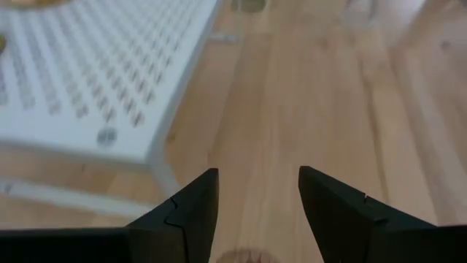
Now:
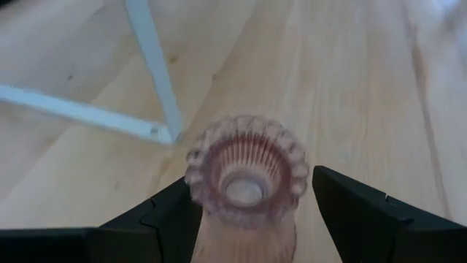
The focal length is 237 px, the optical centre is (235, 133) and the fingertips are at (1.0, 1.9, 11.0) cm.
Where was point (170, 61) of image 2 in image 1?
[169, 140]
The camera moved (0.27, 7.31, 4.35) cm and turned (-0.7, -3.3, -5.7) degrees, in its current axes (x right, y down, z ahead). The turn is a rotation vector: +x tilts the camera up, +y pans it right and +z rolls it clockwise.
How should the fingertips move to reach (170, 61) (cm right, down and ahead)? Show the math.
Match in image 1: (169, 140)
Lens distortion: small
With the camera's turn undone = (169, 140) rotated by (0.7, 3.3, 5.7) degrees = (183, 131)
Shift in y = 131 - 61 = 70 px
Pixels from centre = 131 - 133 = -2 px
Depth = (focal length * move down - pixels from centre * move ahead) / shift = (237 * 7.31 - (-2) * 4.35) / 70 = (1732.47 - (-8.7)) / 70 = 1741.17 / 70 = 24.9 cm
Right of the camera = (x - centre x) * depth / focal length = (170 - 235) * 24.9 / 237 = -6.8 cm
Down from the camera = (y - centre y) * depth / focal length = (61 - 133) * 24.9 / 237 = -7.6 cm
From the fingertips = (right, down, depth) - fingertips = (-6.8, -7.6, 24.9) - (1.0, 1.9, 11.0) = (-7.8, -9.5, 13.9) cm
Is that point where the fingertips would close? no
